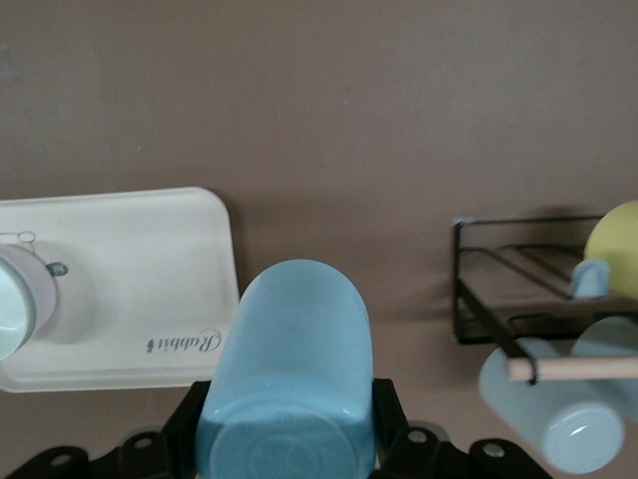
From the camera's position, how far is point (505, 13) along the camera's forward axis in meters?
0.358

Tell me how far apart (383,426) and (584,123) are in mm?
382

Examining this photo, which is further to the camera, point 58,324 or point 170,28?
point 58,324

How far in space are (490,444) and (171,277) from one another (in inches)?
15.00

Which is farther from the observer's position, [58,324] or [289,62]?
[58,324]

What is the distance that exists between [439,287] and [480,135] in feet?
0.513

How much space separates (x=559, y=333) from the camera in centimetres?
42.4

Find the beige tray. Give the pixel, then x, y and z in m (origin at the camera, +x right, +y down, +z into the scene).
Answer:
(119,294), at (-0.217, 0.060, 0.433)

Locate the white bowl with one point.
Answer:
(11, 302)

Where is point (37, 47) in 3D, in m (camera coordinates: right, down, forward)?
(-0.267, -0.183, 0.381)

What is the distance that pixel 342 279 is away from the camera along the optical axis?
191 mm

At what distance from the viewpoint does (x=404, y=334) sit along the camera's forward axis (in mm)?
433

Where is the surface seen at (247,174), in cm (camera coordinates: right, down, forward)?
(-7.1, -6.5, 40.0)

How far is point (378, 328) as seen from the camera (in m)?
0.432

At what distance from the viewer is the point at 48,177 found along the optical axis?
0.409 meters

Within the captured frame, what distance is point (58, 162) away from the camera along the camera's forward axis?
40.5cm

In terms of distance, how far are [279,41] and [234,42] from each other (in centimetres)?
4.3

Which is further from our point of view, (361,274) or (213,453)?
(361,274)

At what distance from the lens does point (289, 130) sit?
38.9 centimetres
